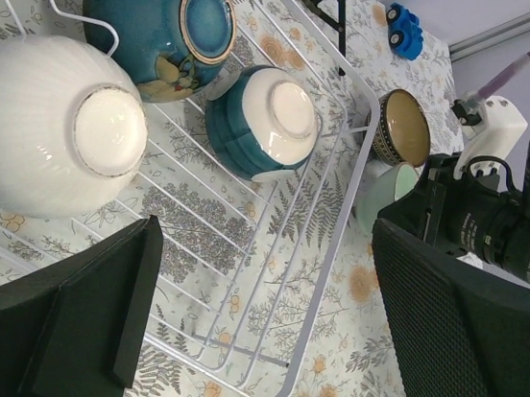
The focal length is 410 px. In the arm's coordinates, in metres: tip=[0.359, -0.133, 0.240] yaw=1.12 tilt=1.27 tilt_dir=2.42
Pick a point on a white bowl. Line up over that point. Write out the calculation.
White bowl: at (47, 128)
Going straight down, the gripper lands at: (72, 262)
Offset right in the image ~ -0.054 m
Offset up in the image ~ 0.061 m
Image right, in the arm's axes = (cos(yaw), sin(yaw)) = (cos(1.12), sin(1.12)) = (0.436, 0.900)
Image up, in the arm's axes = (-sin(yaw), cos(yaw)) = (-0.900, 0.436)
Move = offset right * image right + offset up * image up = -0.054 * (0.436, 0.900) + 0.061 * (-0.900, 0.436) = (-0.078, -0.022) m
Goal = tip + move = (0.359, -0.133) + (-0.078, -0.022) = (0.281, -0.155) m
Distance to move = sqrt((-0.078)**2 + (-0.022)**2) = 0.081 m
Lined up before moving (within 0.02 m)? 0.081 >= 0.02, so no
